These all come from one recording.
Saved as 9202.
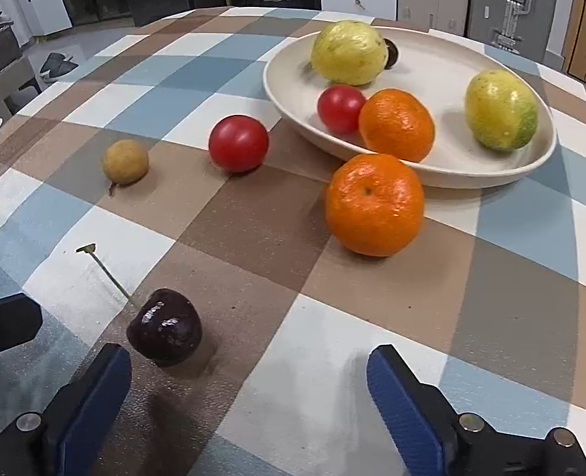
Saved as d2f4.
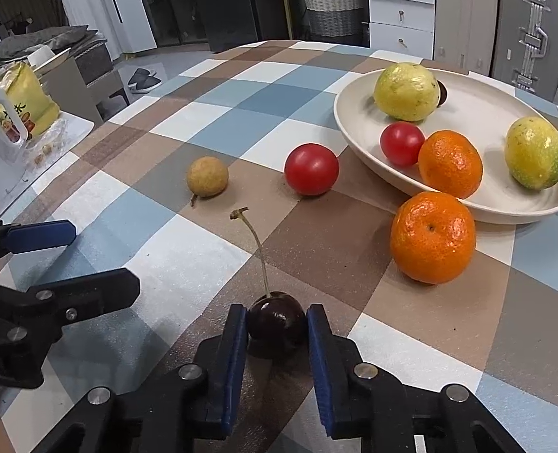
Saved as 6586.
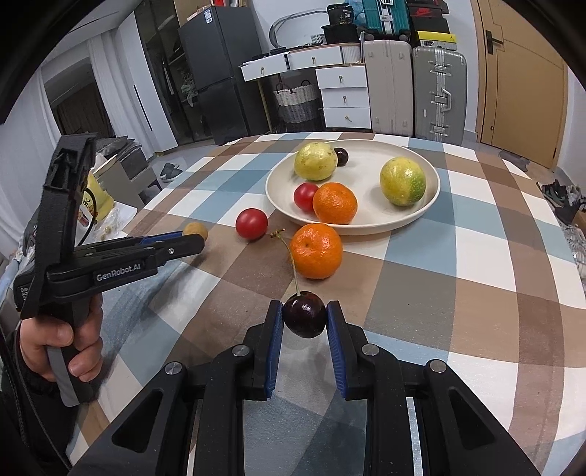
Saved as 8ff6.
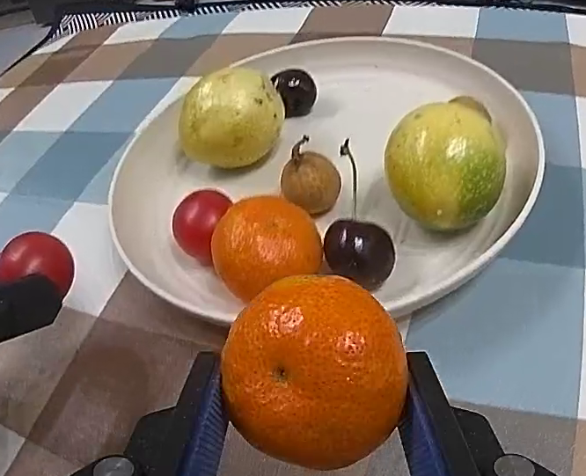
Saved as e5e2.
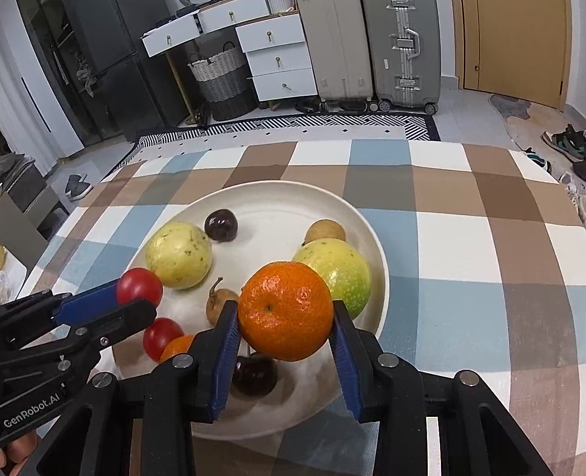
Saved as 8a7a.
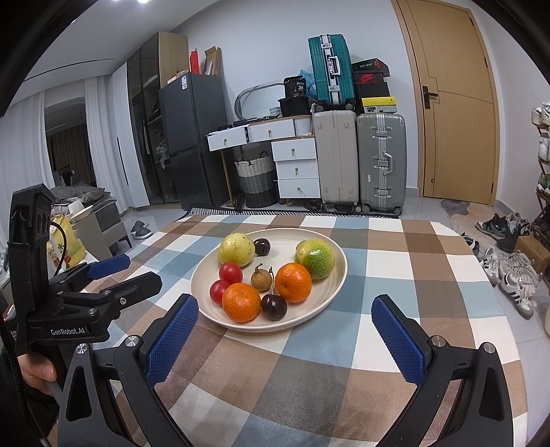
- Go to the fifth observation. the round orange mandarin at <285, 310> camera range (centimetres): 9.8
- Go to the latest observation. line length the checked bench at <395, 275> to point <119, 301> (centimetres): 28.8
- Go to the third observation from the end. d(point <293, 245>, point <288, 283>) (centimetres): 7.6
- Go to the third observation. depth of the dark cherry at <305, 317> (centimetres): 10.9
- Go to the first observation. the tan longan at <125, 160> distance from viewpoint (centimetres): 17.8
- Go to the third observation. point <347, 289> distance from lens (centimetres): 16.7
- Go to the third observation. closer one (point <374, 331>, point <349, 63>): point <374, 331>
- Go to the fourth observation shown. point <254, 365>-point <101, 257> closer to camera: point <254, 365>
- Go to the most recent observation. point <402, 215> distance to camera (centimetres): 139.1
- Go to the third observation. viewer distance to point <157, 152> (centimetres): 261.9
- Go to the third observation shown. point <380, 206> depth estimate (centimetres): 22.0
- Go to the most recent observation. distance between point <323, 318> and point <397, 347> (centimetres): 13.9
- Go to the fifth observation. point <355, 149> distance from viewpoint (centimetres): 28.5
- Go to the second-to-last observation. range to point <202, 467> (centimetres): 11.5
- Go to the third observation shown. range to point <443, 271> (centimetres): 15.8
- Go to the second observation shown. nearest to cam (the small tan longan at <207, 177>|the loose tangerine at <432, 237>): loose tangerine
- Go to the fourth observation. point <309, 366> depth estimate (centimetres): 9.9
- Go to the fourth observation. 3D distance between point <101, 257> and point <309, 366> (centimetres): 18.2
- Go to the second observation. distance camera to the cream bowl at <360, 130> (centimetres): 21.6
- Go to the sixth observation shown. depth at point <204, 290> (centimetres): 25.3
